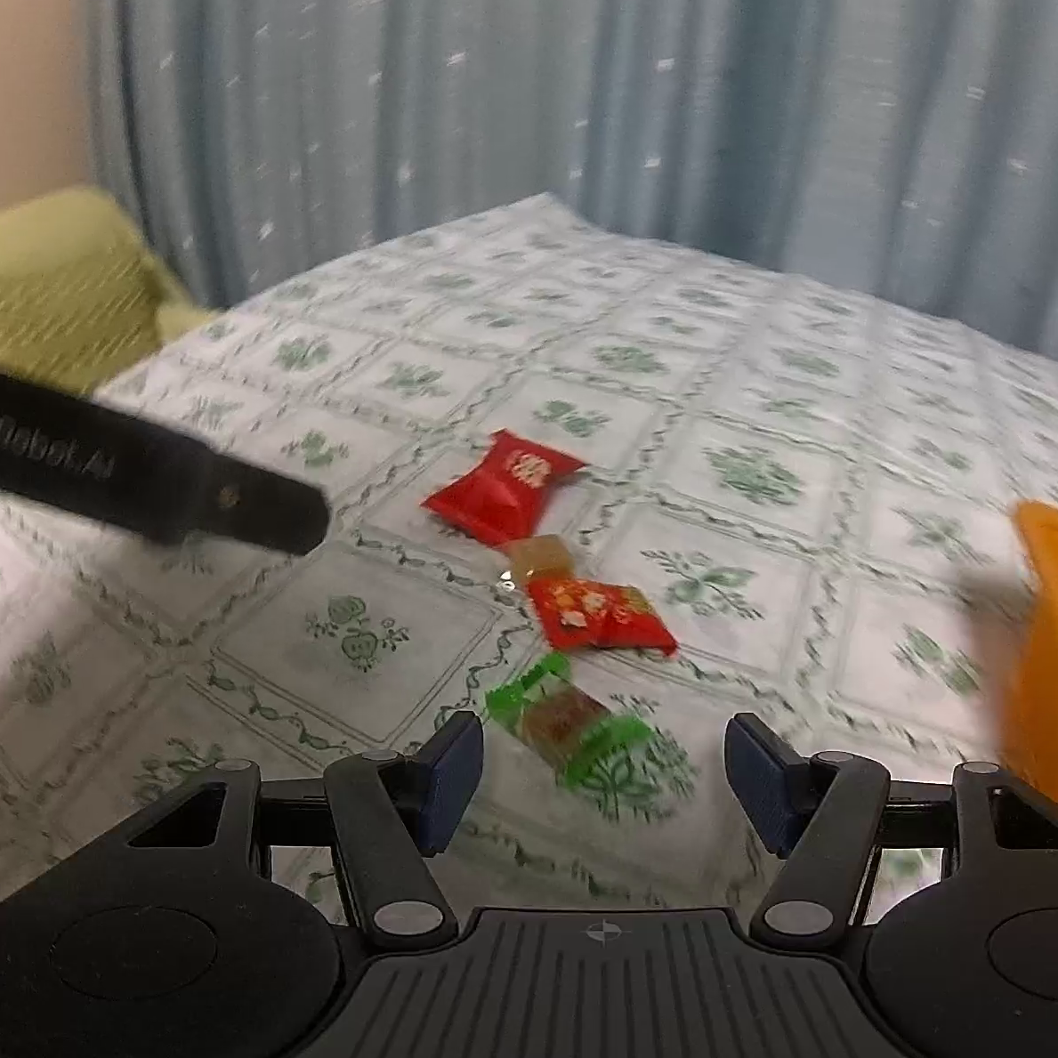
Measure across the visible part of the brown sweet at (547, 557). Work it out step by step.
Real size ≈ 2.3 cm
Edge pixels: (510, 568), (570, 551)
Size in the image = √((570 − 510)² + (568 − 551)²) = 62 px
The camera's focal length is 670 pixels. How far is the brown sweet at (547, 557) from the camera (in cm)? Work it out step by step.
Distance = focal length × real size / size in the image = 670 × 2.3 / 62 = 24.9 cm
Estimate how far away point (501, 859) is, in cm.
16.8
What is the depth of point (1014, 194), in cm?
55.8
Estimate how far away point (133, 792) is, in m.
0.16
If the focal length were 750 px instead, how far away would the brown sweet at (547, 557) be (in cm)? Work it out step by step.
Distance = focal length × real size / size in the image = 750 × 2.3 / 62 = 27.8 cm
